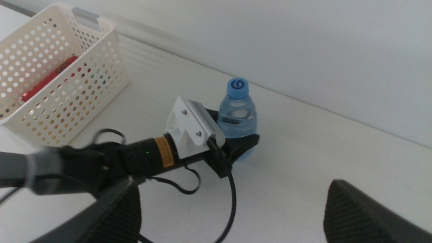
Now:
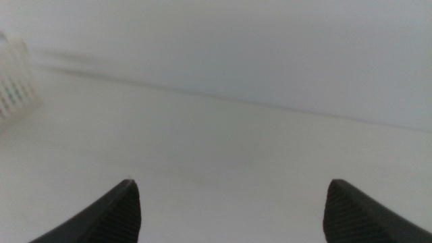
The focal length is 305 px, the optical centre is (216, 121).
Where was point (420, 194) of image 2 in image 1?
out of view
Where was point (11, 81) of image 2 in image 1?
[104, 69]
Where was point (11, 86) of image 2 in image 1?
[104, 73]
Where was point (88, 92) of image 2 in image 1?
[172, 77]
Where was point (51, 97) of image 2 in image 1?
[139, 82]
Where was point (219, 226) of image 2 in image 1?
out of view
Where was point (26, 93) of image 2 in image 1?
[117, 75]
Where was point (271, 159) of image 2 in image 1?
hidden
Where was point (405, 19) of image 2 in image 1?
out of view
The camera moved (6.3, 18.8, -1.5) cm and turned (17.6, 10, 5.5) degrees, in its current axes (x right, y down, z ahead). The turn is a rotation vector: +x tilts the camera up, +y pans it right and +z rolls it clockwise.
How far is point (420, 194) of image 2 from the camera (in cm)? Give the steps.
Match in image 1: out of view, so can't triangulate
Depth ≈ 43.4 cm
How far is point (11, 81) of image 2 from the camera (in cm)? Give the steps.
Match in image 1: (104, 69)
Lens distortion: small
Without the rotation = (104, 69) rotated by (-17.6, -10, -5.5) degrees = (38, 178)
Shift in y = 178 - 81 = 97 px
Pixels from centre = 178 - 121 = 57 px
Depth = (focal length × move down - pixels from centre × move ahead) / shift = (305 × 18.8 - 57 × (-1.5)) / 97 = (5734 - (-85.5)) / 97 = 5819.5 / 97 = 60.0 cm
